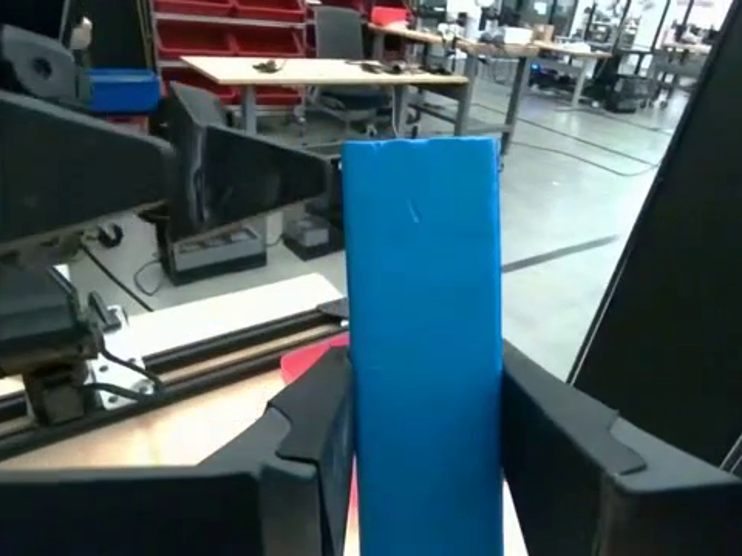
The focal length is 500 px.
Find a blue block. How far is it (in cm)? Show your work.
Pixel: (419, 184)
Edges: (351, 351), (499, 345)
Apparent span = √((499 - 351)² + (351 - 345)²) = 148 px
Physical span ≈ 2.9 cm
Depth = focal length · physical span / apparent span = 500 · 2.9 / 148 = 9.8 cm
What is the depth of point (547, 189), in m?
4.055
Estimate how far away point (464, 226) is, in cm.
9.7
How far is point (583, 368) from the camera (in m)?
1.695
